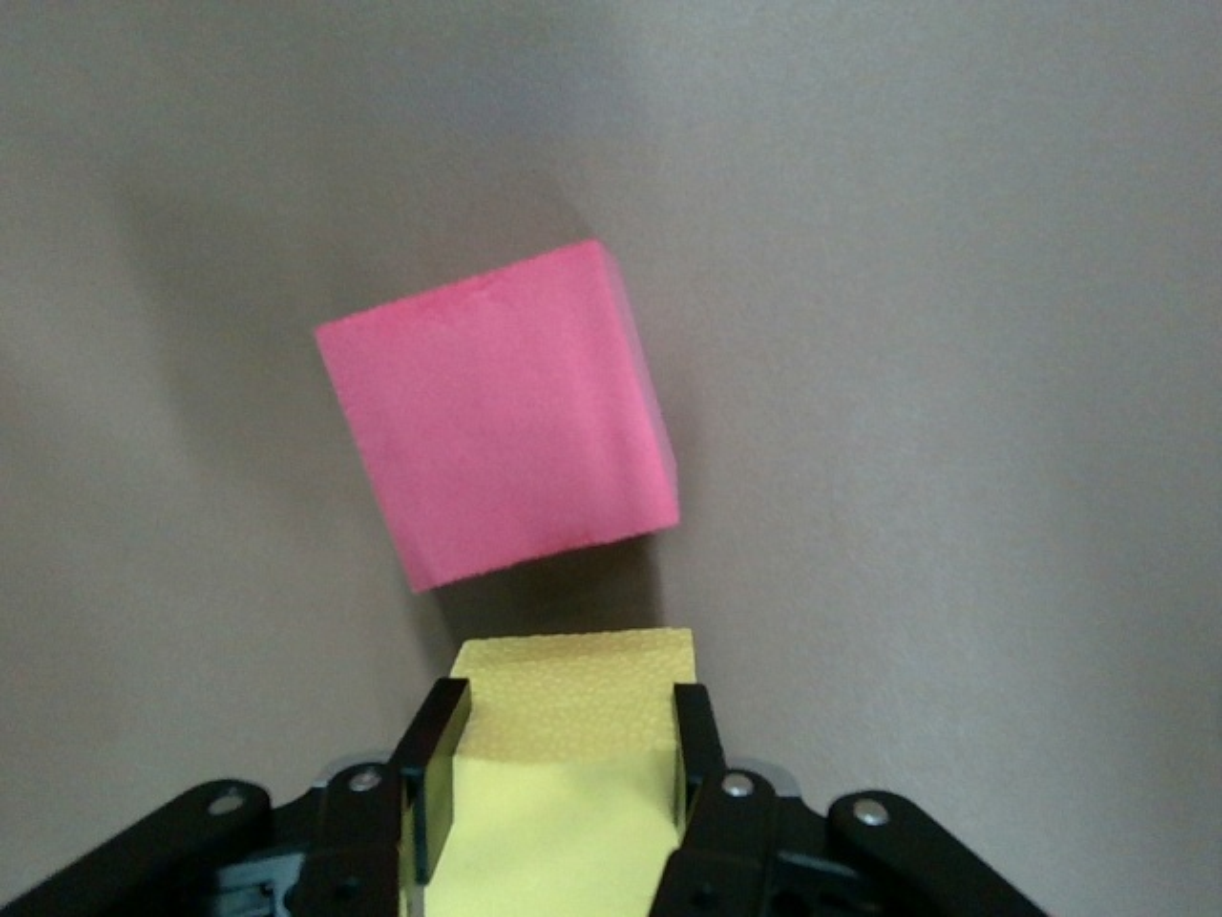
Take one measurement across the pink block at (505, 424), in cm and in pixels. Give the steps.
Physical size: about 5.8 cm
Edge pixels: (460, 281), (547, 554)
Size in pixels = sqrt((547 - 460)^2 + (554 - 281)^2) = 287 px
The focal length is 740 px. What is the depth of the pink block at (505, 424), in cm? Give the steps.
Distance from the camera = focal length * physical size / size in pixels = 740 * 5.8 / 287 = 15.0 cm
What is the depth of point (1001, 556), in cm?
20.9
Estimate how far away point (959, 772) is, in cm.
22.4
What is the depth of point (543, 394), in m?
0.15
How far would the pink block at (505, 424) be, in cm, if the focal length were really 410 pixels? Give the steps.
Distance from the camera = focal length * physical size / size in pixels = 410 * 5.8 / 287 = 8.3 cm
